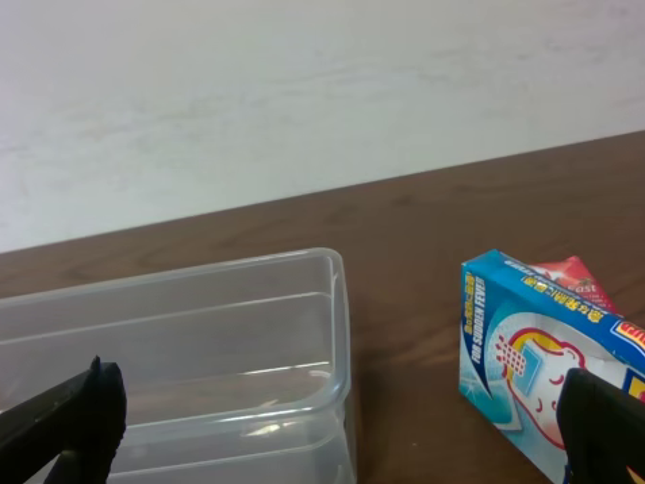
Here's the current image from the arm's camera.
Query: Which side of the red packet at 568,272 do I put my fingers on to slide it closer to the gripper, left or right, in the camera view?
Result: right
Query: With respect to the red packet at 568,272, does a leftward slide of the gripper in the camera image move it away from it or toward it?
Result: away from it
